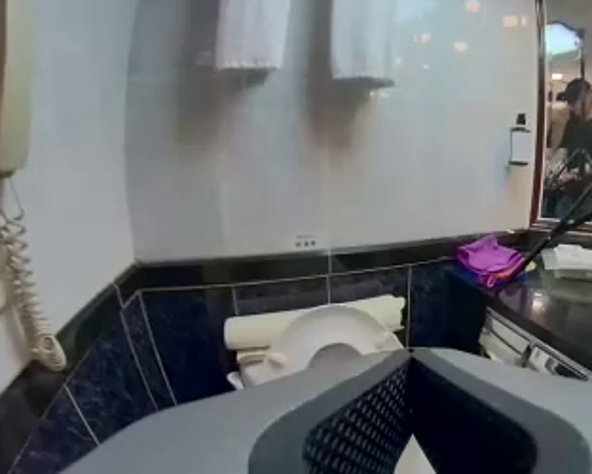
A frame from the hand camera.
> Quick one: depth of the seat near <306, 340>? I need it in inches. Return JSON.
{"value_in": 22.2}
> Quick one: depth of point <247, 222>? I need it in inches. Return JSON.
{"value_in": 27.2}
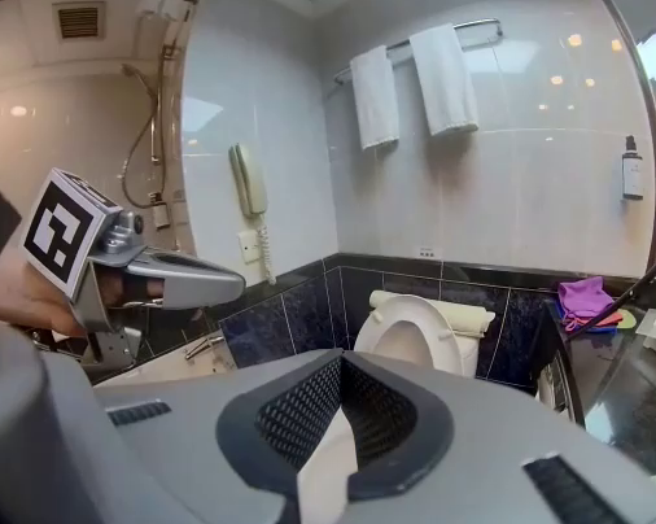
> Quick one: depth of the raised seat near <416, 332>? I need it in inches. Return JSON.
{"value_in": 20.3}
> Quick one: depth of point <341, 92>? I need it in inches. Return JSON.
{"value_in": 25.3}
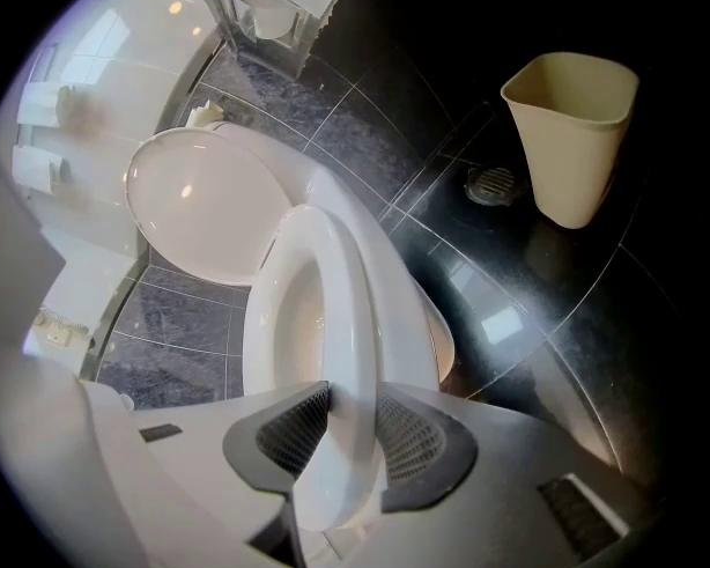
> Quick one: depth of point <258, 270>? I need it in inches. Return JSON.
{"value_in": 15.6}
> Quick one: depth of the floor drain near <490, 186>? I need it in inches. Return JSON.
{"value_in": 16.7}
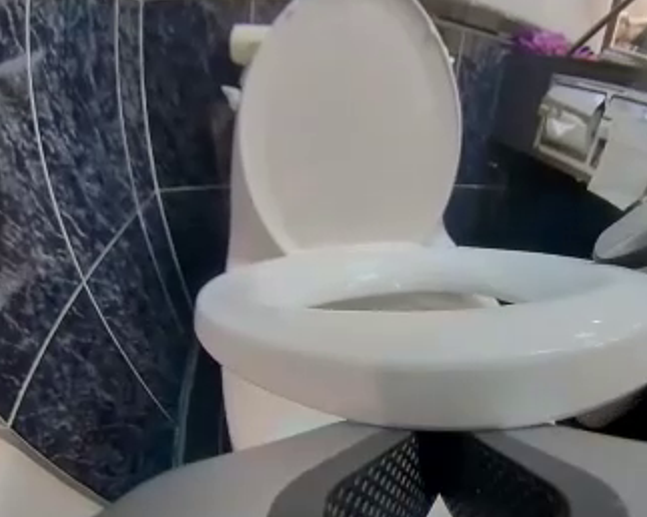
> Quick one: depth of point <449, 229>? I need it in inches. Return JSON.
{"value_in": 33.2}
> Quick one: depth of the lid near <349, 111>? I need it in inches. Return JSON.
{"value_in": 17.6}
